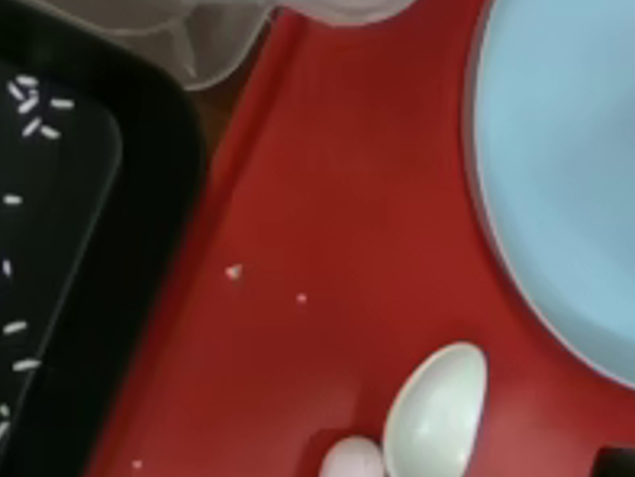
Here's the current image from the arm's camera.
<question>depth of the surface at (259, 385)
Round it. Reply in plain English.</question>
<answer>The z-distance from the camera to the surface at (259, 385) is 13 inches.</answer>
<question>Which one is closer up, the surface at (275, 53) or the surface at (607, 182)? Reply in plain English.</question>
<answer>Between the surface at (275, 53) and the surface at (607, 182), the one more in the foreground is the surface at (275, 53).</answer>
<question>Depth reading at the surface at (465, 359)? Round it. Reply in plain English.</question>
<answer>Along the camera's viewing axis, the surface at (465, 359) is 14 inches out.</answer>
<question>In this picture, how far from the camera is the surface at (543, 207)? Round it. Reply in plain English.</question>
<answer>From the look of it, the surface at (543, 207) is 14 inches from the camera.</answer>
<question>please estimate depth for the surface at (285, 417)
Round it. Reply in plain English.</question>
<answer>The distance from the camera to the surface at (285, 417) comes out to 13 inches.</answer>
<question>what depth is the surface at (275, 253) at
Round it. Reply in plain English.</question>
<answer>The camera sees the surface at (275, 253) at a depth of 13 inches.</answer>
<question>how far the surface at (607, 182) from the surface at (465, 359)
Round it. Reply in plain English.</question>
<answer>The direct distance between the surface at (607, 182) and the surface at (465, 359) works out to 3 inches.</answer>
<question>In three-dimensional space, how far apart are the surface at (275, 53) and the surface at (259, 385)? Round it. Reply in plain English.</question>
<answer>In the real scene, the surface at (275, 53) and the surface at (259, 385) are separated by 4 inches, point to point.</answer>
